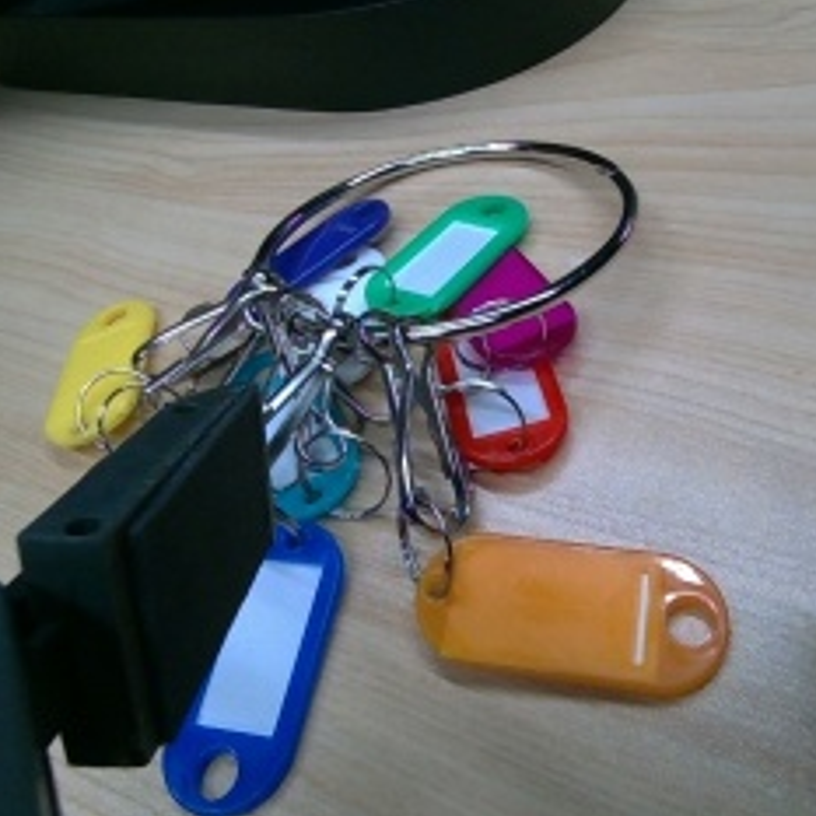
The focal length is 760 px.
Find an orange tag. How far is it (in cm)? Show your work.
Position in the image: (593, 618)
Edge pixels: (422, 586), (726, 637)
Size in pixels = sqrt((726 - 422)^2 + (637 - 586)^2) = 308 px
True size: about 4.7 cm
Distance from the camera = focal length * true size / size in pixels = 760 * 4.7 / 308 = 11.6 cm
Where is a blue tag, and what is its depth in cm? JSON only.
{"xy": [250, 716], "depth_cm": 11.7}
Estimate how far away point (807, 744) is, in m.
0.102
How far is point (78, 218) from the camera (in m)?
0.225
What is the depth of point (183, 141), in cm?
24.1
